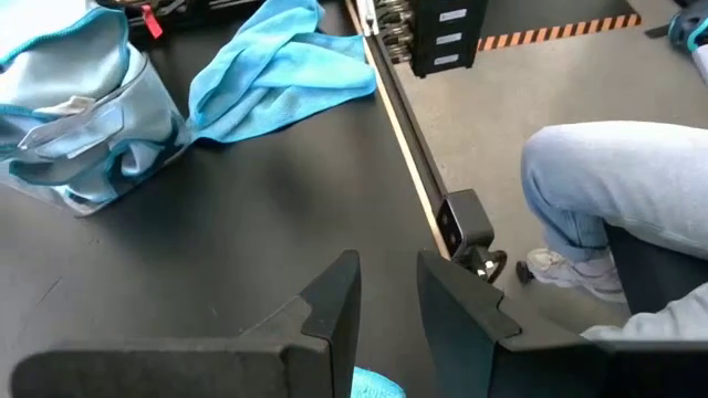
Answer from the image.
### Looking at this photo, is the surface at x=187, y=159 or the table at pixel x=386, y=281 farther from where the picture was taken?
Farther: the surface at x=187, y=159

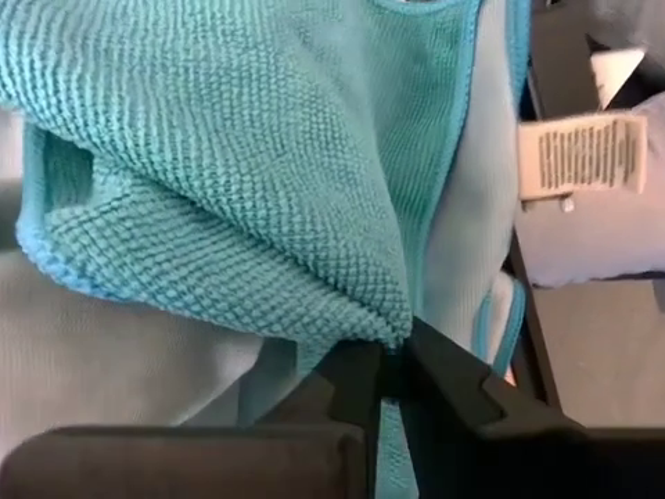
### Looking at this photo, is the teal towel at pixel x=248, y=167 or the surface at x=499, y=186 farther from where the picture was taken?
Farther: the surface at x=499, y=186

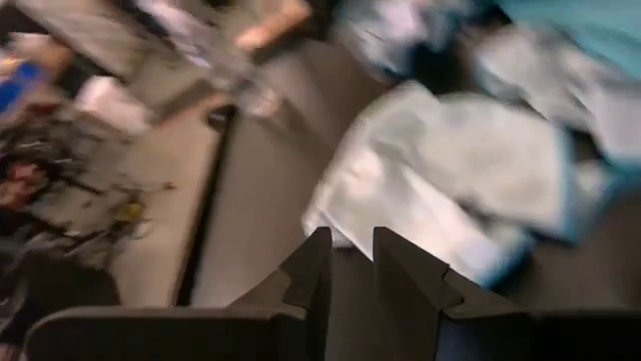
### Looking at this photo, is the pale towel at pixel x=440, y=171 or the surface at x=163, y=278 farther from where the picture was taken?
Farther: the surface at x=163, y=278

